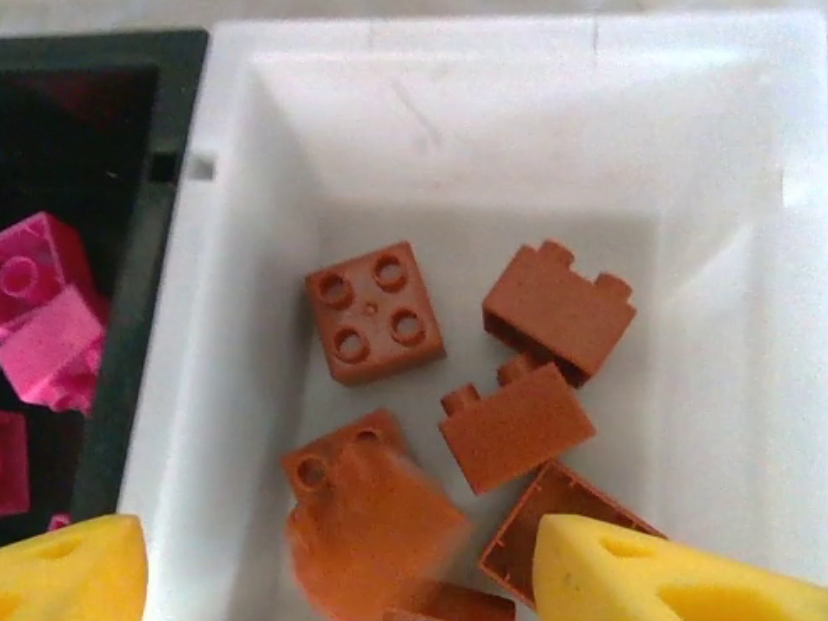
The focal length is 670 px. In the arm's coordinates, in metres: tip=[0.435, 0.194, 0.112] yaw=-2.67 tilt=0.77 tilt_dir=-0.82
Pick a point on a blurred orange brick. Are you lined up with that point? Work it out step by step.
Blurred orange brick: at (361, 535)
Going straight down, the gripper lands at: (400, 529)
Offset right in the picture ≈ -0.009 m
Offset up in the picture ≈ -0.001 m
Picture right, in the arm's axes = (cos(yaw), sin(yaw)) = (cos(-2.67), sin(-2.67)) = (-0.891, -0.454)
Picture up, in the arm's axes = (-sin(yaw), cos(yaw)) = (0.454, -0.891)
Move = offset right * picture right + offset up * picture up = -0.009 * (-0.891, -0.454) + (-0.001) * (0.454, -0.891) = (0.008, 0.005) m
New position = tip + move = (0.435, 0.194) + (0.008, 0.005) = (0.443, 0.199) m
Length of the move = sqrt(0.008^2 + 0.005^2) = 0.009 m
Lined up (within 0.02 m)? 0.009 < 0.02, so yes
